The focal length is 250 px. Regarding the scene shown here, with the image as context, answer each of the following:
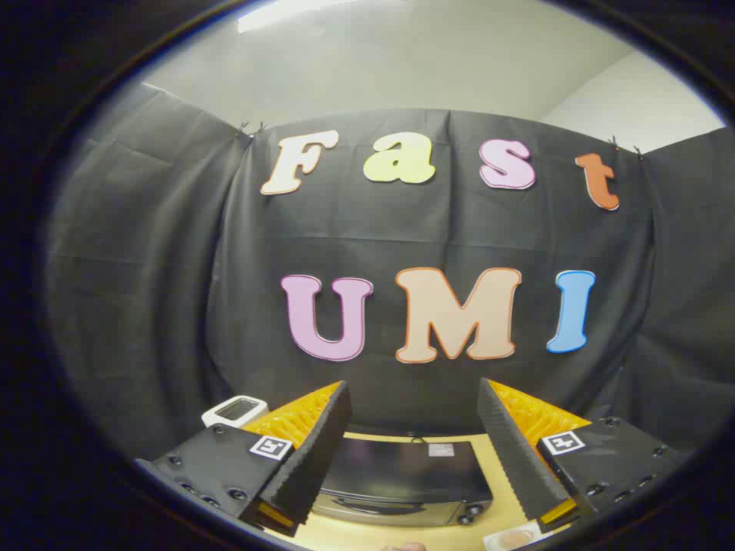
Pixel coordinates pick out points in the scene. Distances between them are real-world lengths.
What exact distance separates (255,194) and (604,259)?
1231 millimetres

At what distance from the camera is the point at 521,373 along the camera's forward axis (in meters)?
0.59

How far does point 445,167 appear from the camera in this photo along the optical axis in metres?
0.67

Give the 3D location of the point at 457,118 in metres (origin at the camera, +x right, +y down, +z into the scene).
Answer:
(0.274, -0.641, 0.672)

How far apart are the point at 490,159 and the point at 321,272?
2.158 feet

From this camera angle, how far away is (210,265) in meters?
0.82

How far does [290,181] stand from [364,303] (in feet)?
1.75

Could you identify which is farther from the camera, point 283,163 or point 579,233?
point 283,163

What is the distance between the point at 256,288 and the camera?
779 millimetres

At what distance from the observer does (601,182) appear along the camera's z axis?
1.798 ft

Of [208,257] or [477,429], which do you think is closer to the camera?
[477,429]

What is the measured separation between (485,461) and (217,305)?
1.05 m

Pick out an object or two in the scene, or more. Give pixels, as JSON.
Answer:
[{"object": "tan table", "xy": [507, 490]}, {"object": "black box-shaped toaster oven", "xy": [406, 471]}]

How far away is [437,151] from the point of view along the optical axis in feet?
2.21

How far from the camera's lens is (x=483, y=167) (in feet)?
2.13

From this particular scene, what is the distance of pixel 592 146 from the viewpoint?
1.808 feet

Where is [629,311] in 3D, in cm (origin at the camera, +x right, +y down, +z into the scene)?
(90.8, 13.7, 50.7)
